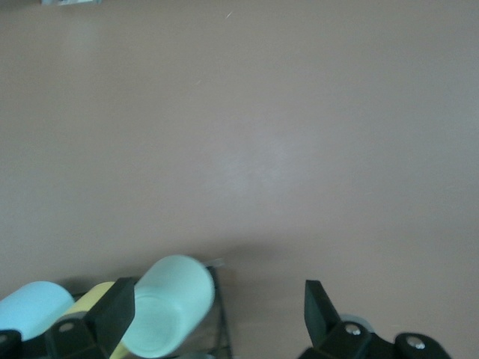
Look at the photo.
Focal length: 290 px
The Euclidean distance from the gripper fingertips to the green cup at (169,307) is 0.092 metres.
